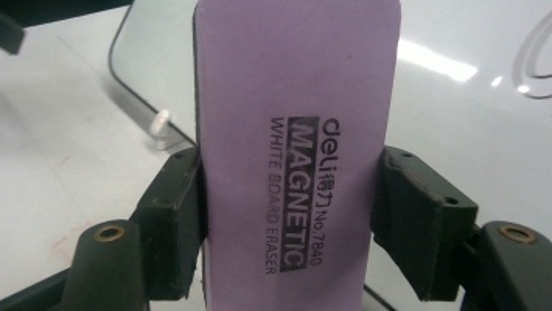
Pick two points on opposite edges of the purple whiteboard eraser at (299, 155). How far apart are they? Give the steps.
Physical size ≈ 4.6 cm
Endpoints: (202, 155), (378, 155)
Size in the image = 378 − 202 = 176 px
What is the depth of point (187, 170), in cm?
8.4
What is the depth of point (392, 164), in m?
0.088
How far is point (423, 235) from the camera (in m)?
0.074
